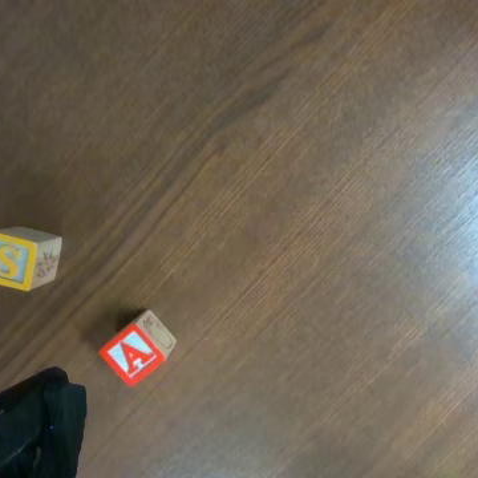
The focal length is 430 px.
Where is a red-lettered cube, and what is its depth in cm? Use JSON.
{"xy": [136, 352], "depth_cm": 26.2}
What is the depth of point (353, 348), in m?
0.297
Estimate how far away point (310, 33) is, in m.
0.271
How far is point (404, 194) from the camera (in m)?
0.285
